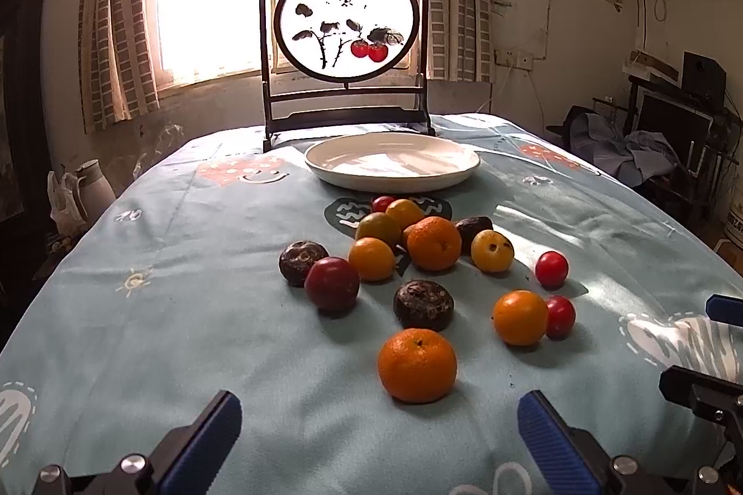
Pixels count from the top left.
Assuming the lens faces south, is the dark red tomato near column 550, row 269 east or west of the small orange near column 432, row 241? West
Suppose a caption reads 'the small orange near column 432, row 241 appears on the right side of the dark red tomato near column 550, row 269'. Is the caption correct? No
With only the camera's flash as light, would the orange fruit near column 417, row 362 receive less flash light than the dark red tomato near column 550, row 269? No
